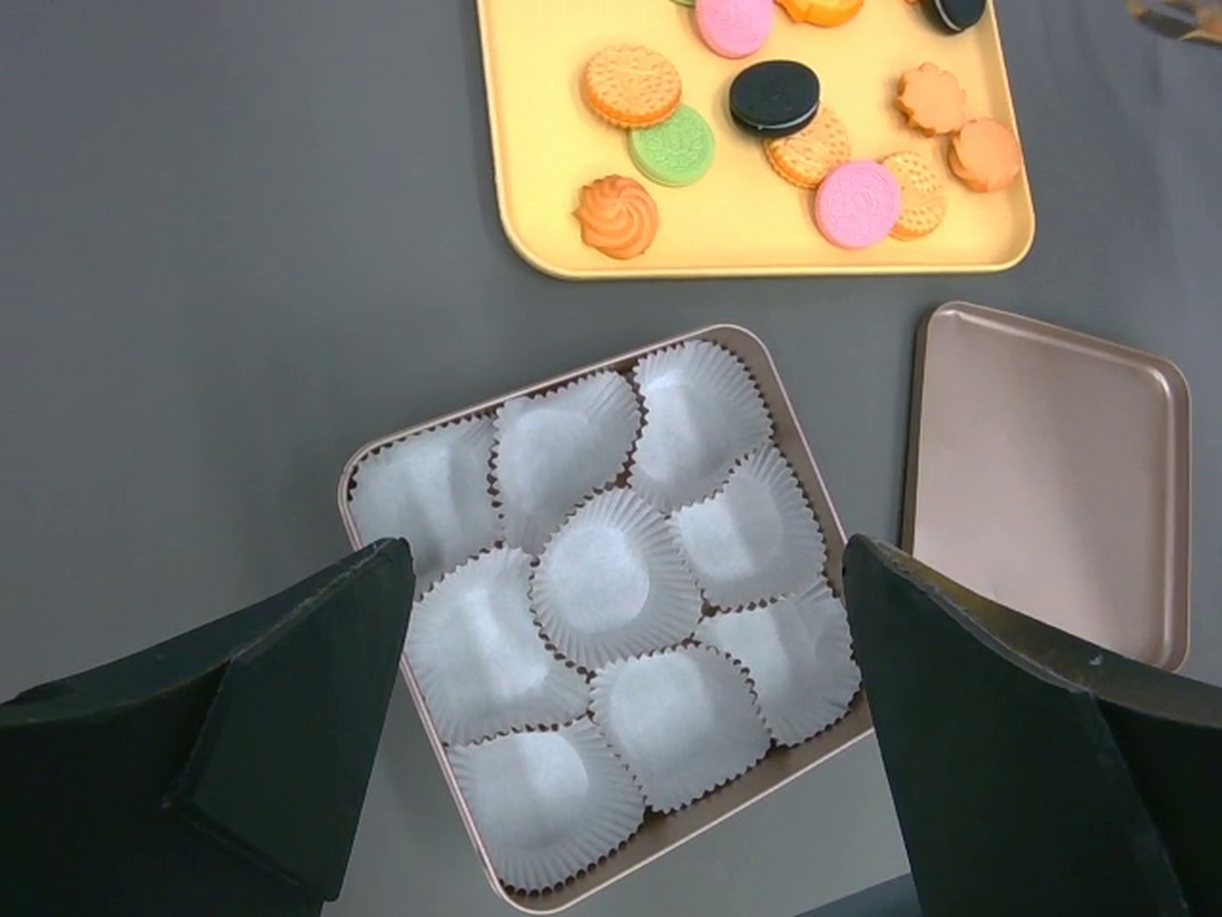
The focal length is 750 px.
Input: Any idea how wide the orange cookie seen at (631, 85) is?
Output: 1.9 inches
